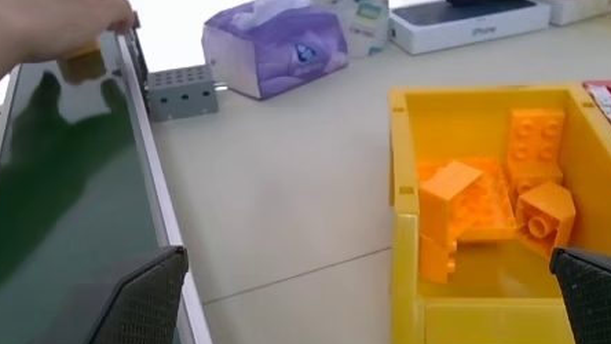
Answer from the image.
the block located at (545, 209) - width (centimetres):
3.1
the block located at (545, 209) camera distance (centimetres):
29.6
